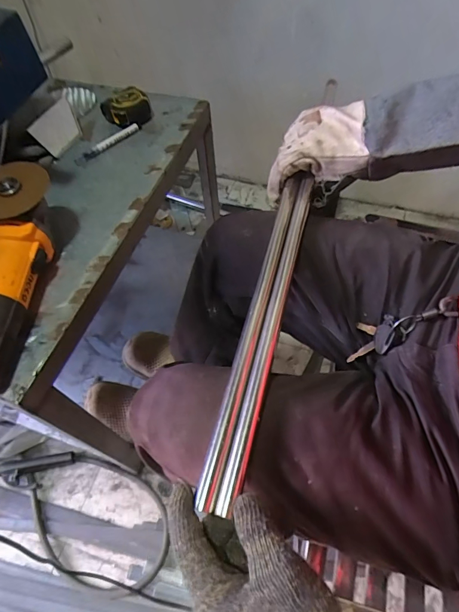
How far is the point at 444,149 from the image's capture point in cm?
41.9

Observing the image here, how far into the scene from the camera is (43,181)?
493 mm

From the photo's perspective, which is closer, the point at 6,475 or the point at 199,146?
the point at 199,146

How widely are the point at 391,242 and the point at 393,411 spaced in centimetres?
19.5

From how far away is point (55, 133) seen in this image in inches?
24.64

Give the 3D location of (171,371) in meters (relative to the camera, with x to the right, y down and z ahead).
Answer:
(-0.059, 0.068, 0.387)

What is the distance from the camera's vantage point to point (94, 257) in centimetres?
52.5

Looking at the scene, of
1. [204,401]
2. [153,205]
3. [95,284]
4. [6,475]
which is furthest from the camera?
[6,475]

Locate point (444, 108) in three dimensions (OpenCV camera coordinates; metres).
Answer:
(0.237, -0.218, 0.414)

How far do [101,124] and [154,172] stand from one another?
0.190 metres

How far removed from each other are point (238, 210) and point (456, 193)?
69.6 cm

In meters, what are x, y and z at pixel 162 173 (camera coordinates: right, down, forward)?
(-0.110, -0.217, 0.615)

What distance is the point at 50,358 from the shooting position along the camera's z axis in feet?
1.485

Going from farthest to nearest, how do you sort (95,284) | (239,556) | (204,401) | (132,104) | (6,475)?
(6,475) > (132,104) > (95,284) > (204,401) > (239,556)

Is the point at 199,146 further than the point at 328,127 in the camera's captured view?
Yes

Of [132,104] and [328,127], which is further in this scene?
[132,104]

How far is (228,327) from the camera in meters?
0.569

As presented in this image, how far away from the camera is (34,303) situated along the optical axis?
487mm

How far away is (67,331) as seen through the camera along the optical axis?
0.466 meters

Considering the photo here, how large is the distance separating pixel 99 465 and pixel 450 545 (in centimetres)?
78.1

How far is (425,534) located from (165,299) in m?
0.769

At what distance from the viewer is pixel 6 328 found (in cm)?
42.4

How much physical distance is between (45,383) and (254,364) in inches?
10.46
